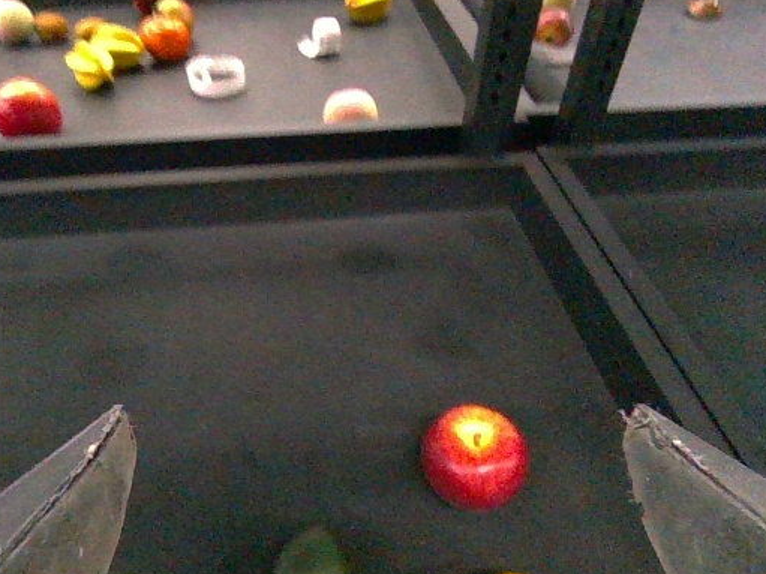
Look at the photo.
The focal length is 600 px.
### Would the orange-red round fruit located at column 167, row 39 need a longer hook than the red apple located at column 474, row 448 to pull it in to the camera?
Yes

### After turning the picture upside down, would the orange-red round fruit located at column 167, row 39 end up nearer the top edge than the red apple?
No

### If the camera photo were rotated 180 degrees, which side of the orange-red round fruit located at column 167, row 39 would the red apple appear on: right or left?
Left

### Counting objects from the left edge of the photo, would the orange-red round fruit located at column 167, row 39 be counted before the red apple?
Yes

### To bring the camera into contact with one of the red apple or the orange-red round fruit located at column 167, row 39, which needs more travel?
The orange-red round fruit

